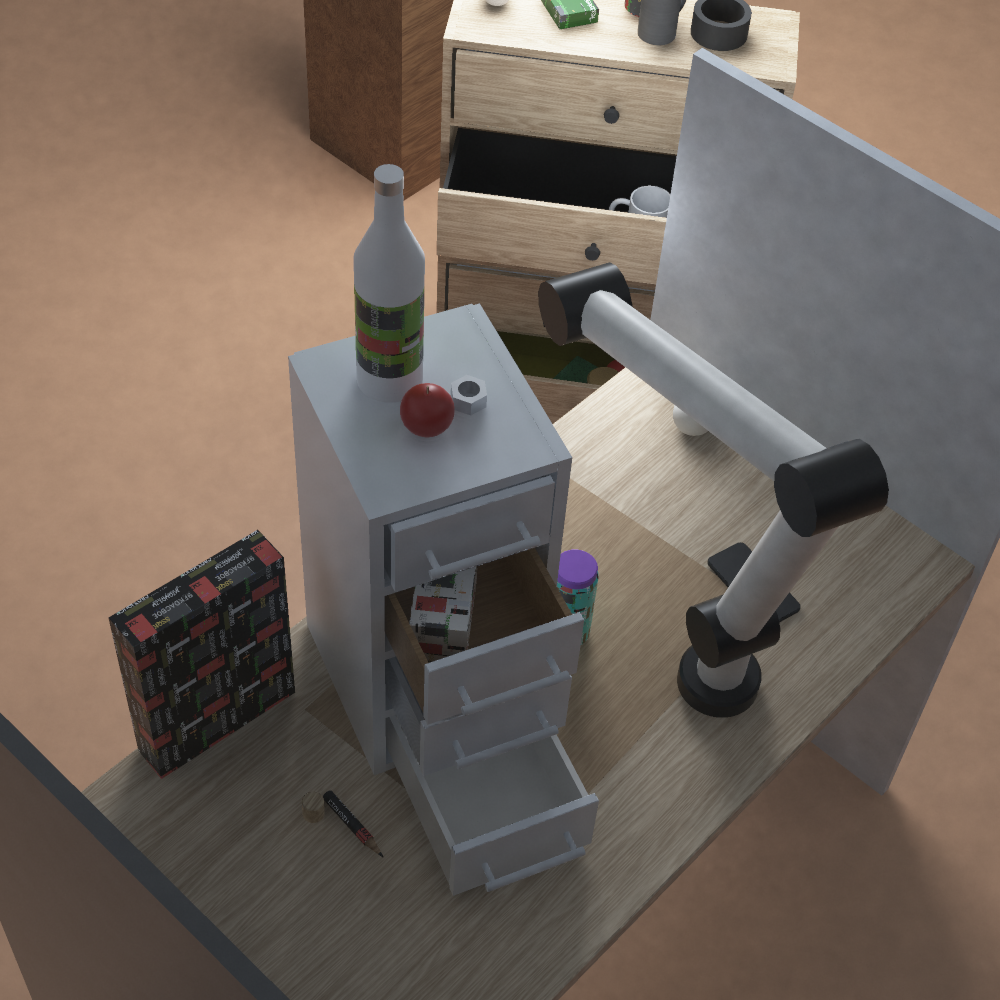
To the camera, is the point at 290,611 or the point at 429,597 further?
the point at 290,611

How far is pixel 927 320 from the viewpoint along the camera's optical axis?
231.0cm

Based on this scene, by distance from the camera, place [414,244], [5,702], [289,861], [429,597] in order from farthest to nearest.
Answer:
[5,702] → [289,861] → [429,597] → [414,244]

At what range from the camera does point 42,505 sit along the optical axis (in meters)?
3.35

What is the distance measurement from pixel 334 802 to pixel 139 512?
1301mm

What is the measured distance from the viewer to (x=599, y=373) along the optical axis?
136.57 inches

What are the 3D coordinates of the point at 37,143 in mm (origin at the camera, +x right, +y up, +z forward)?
(-1089, 840, 4034)

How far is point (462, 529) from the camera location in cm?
189.6

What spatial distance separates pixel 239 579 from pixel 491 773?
43.6 centimetres

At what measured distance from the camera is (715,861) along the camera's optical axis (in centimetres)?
293.3

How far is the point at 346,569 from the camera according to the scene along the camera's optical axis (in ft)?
6.64

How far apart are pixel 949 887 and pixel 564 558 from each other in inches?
43.00

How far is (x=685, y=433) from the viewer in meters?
2.63

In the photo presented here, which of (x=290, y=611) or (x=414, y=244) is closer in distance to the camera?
(x=414, y=244)

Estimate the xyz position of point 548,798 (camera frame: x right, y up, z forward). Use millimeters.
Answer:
(63, -386, 2218)

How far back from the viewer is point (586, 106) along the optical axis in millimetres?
3003

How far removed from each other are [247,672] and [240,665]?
26 mm

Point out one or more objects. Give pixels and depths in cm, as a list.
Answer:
- bottle (389, 296): 181.2 cm
- nut (471, 388): 194.9 cm
